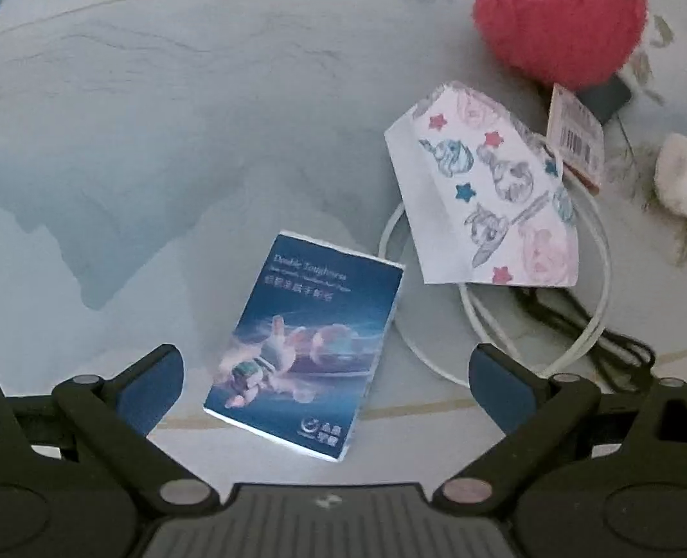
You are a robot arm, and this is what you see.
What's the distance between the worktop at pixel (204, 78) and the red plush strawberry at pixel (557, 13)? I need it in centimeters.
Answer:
Best guess: 19.2 centimeters.
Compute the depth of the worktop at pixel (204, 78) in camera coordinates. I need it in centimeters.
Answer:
Estimated at 24.7 centimeters.
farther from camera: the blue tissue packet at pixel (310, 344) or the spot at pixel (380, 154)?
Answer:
The farther one is the spot at pixel (380, 154).
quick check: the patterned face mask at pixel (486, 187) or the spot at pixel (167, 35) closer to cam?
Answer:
That's the patterned face mask at pixel (486, 187).
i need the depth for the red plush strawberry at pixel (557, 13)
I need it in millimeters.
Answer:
It's roughly 186 millimeters from the lens.
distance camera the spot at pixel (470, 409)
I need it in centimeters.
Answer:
Depth: 18.6 centimeters.
